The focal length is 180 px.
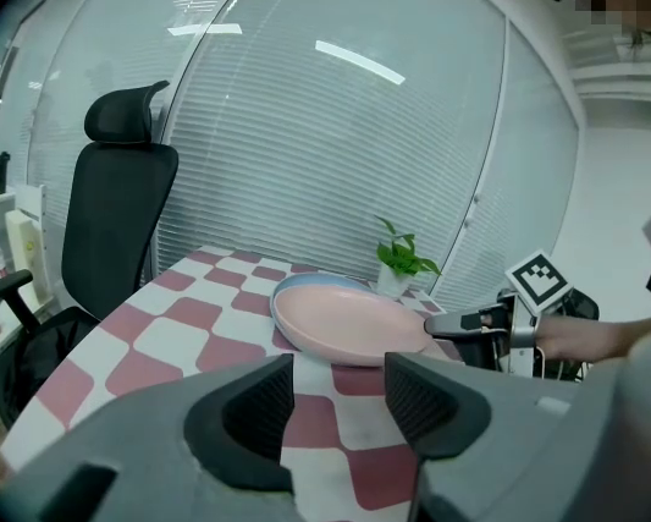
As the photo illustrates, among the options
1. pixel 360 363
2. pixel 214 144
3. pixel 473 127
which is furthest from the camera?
pixel 473 127

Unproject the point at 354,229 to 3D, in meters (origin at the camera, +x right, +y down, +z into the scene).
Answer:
(0.096, -0.106, 0.601)

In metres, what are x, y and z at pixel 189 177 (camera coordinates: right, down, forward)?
(-0.414, -0.252, 0.471)

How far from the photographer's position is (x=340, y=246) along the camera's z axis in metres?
0.61

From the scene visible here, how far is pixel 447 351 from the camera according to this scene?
33.7 centimetres

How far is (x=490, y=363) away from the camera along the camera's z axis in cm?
16.6

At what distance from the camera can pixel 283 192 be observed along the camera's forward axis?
532mm

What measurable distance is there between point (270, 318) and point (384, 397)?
22.1cm

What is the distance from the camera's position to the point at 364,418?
0.573 feet

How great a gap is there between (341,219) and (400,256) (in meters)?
0.22

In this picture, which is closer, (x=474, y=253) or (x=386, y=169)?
(x=386, y=169)

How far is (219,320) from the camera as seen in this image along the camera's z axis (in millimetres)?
264

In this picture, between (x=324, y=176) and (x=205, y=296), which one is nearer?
(x=205, y=296)

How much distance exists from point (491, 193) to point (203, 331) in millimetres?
1041

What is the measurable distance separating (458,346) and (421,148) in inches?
24.35

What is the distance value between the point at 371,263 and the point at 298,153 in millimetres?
437

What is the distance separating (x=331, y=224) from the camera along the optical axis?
0.58 meters

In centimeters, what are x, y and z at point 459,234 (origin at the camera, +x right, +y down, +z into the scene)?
(53.7, -11.2, 63.0)

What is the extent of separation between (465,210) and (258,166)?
772mm

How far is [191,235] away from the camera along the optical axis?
1.740 feet

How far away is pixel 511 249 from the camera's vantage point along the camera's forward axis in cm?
72.4

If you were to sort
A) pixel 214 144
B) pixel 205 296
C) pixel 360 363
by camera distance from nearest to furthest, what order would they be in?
pixel 360 363 → pixel 205 296 → pixel 214 144

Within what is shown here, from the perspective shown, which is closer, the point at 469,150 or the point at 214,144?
the point at 214,144
